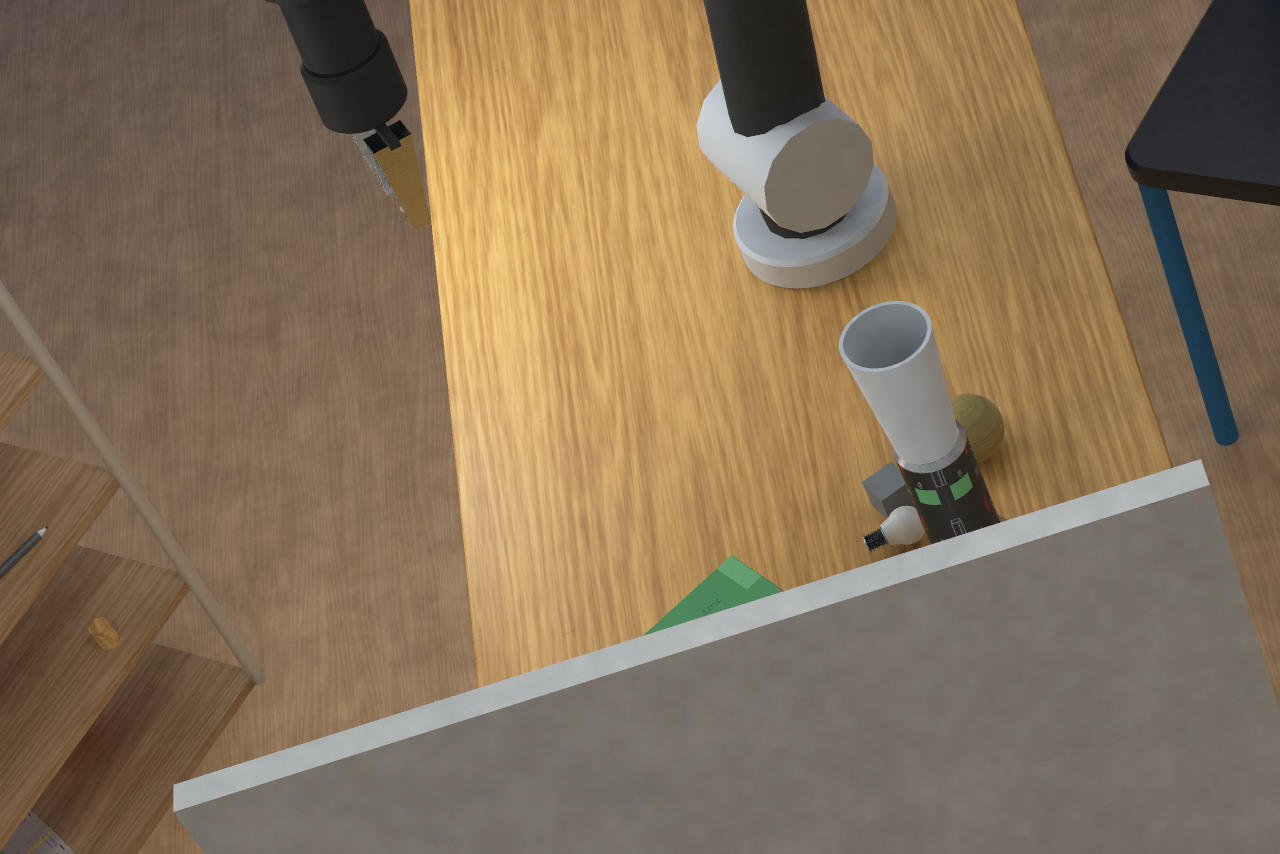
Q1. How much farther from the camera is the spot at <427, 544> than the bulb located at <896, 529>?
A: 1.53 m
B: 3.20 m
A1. A

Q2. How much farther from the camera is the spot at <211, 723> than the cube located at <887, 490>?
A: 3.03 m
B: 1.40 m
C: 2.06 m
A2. B

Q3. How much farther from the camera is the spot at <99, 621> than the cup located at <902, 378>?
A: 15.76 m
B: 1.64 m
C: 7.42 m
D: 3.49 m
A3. B

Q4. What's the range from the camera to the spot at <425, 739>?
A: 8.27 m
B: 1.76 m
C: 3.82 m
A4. B

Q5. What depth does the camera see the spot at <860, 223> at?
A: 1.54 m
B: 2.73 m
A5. B

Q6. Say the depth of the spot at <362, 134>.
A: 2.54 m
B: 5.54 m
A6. A

